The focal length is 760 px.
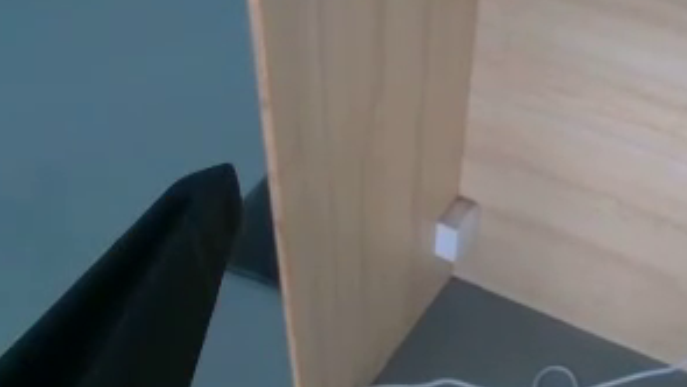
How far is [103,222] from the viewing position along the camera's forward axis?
160.9 centimetres

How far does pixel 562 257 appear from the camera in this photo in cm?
129.5

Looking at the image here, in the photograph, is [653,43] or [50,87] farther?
[50,87]

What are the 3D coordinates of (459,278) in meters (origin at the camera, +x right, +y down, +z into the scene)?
(0.230, 0.166, 1.472)

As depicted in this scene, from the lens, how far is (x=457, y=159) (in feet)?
4.145

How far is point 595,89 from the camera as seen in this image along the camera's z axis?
1.074 meters

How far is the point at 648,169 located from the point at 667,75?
6.32 inches

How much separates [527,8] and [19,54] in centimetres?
141.3

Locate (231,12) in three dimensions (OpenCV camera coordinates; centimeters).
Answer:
(-27.7, -46.9, 210.4)

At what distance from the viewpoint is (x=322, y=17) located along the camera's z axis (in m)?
0.788

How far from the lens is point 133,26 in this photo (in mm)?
2089

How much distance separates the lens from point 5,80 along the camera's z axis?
6.445ft

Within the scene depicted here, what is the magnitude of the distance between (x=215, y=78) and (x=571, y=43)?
1.056 metres

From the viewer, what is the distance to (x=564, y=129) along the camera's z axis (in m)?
1.141

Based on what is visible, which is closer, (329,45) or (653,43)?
(329,45)

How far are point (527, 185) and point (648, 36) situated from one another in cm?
34.0

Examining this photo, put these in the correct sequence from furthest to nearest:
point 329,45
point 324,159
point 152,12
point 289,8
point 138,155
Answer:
1. point 152,12
2. point 138,155
3. point 324,159
4. point 329,45
5. point 289,8

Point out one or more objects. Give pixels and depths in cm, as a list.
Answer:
- counter (669,66): 98.9 cm
